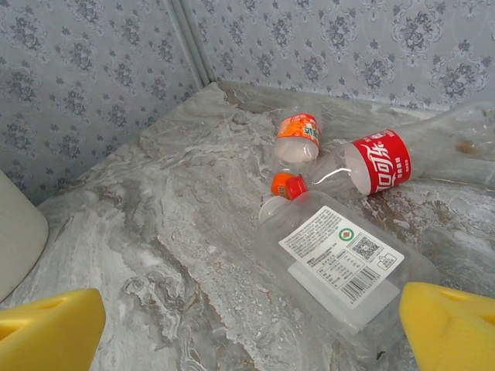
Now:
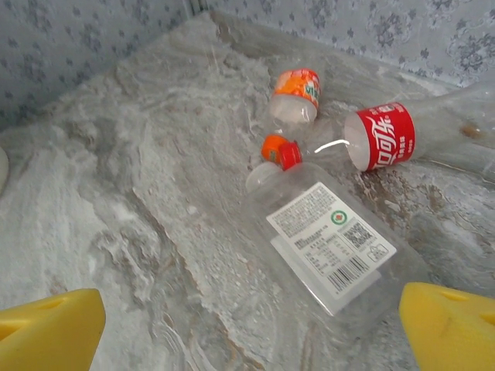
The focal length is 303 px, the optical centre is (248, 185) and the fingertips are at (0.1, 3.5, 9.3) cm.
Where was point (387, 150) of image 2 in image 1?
[385, 171]
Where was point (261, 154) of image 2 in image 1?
[272, 192]
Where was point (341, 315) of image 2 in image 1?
[360, 325]
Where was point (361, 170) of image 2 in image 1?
[365, 194]
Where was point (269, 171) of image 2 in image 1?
[278, 203]
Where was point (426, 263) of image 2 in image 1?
[443, 274]
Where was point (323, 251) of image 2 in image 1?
[335, 266]
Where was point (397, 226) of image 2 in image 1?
[409, 241]
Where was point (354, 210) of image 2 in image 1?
[360, 226]
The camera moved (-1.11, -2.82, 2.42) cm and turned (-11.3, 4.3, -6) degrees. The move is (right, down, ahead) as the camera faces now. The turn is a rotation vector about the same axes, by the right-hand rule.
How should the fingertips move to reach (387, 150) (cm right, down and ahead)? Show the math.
Match in image 1: (385, 171)
Lens distortion: small
Without the rotation = (385, 171) rotated by (11.3, -4.3, 6) degrees = (365, 125)
Shift in y = 125 - 150 = -25 px
Pixels from centre = 125 - 185 = -60 px
Depth = (focal length * move down - pixels from centre * move ahead) / shift = (303 * (-2.82) - (-60) * 2.42) / (-25) = (-854.46 - (-145.2)) / (-25) = -709.26 / (-25) = 28.4 cm
Right of the camera = (x - centre x) * depth / focal length = (387 - 248) * 28.4 / 303 = 13.0 cm
Down from the camera = (y - centre y) * depth / focal length = (150 - 185) * 28.4 / 303 = -3.3 cm
Offset = (right, down, depth) - fingertips = (13.0, -3.3, 28.4) - (0.1, 3.5, 9.3) = (12.9, -6.8, 19.1) cm
Between the fingers? no
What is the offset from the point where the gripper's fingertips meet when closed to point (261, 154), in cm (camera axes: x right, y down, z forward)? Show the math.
Match in image 1: (272, 192)
Lens distortion: small
Without the rotation = (272, 192) rotated by (11.3, -4.3, 6) degrees = (252, 133)
Shift in y = 133 - 154 = -21 px
Pixels from centre = 133 - 185 = -52 px
Depth = (focal length * move down - pixels from centre * move ahead) / shift = (303 * (-2.82) - (-52) * 2.42) / (-21) = (-854.46 - (-125.84)) / (-21) = -728.62 / (-21) = 34.7 cm
Right of the camera = (x - centre x) * depth / focal length = (261 - 248) * 34.7 / 303 = 1.5 cm
Down from the camera = (y - centre y) * depth / focal length = (154 - 185) * 34.7 / 303 = -3.6 cm
Offset = (right, down, depth) - fingertips = (1.5, -3.6, 34.7) - (0.1, 3.5, 9.3) = (1.4, -7.1, 25.4) cm
Between the fingers? no
